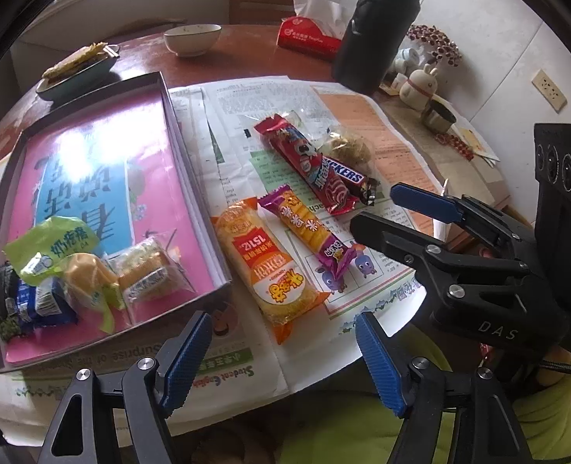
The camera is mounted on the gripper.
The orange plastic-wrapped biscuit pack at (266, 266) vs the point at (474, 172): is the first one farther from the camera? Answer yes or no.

no

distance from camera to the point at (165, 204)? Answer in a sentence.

The point at (165, 204) has a depth from the camera of 0.176 m.

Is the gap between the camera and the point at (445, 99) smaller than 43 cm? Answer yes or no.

no

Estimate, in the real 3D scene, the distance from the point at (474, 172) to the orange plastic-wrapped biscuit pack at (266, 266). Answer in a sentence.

Going straight from the point at (474, 172) to the orange plastic-wrapped biscuit pack at (266, 266) covers 0.489 m.

